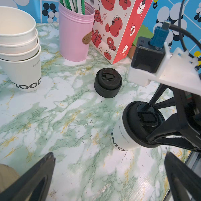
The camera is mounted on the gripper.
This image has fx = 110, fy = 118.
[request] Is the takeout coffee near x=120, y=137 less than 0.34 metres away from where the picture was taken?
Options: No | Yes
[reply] Yes
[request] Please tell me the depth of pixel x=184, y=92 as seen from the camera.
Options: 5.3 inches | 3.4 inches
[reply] 5.3 inches
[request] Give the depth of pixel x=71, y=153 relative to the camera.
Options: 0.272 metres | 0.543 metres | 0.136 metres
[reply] 0.272 metres
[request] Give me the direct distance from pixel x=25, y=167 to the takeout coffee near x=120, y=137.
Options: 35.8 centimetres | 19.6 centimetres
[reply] 19.6 centimetres
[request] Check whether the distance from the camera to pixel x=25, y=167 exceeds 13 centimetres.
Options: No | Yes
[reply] Yes
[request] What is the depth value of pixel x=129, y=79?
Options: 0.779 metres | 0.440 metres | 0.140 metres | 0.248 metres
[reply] 0.140 metres
